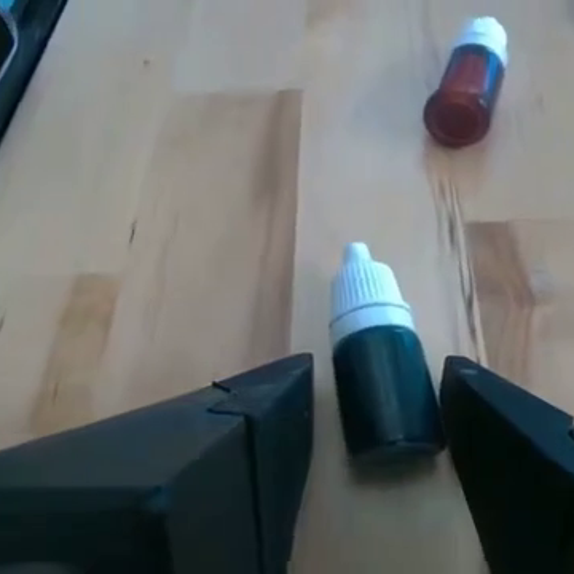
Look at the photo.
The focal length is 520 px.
With 2.4 centimetres more along my pointing direction, would I still be short of the red bottle? Write 1 for yes and 0 for no. -> 1
L/R offset to the red bottle from the tips, in cm? No need to be exact. Reply in plain English. -> Roughly 2 centimetres to the right for the red bottle.
How far the fingers are from the white cap, in cm? No need to be exact. Reply in plain English. -> I'd put it at 2 centimetres.
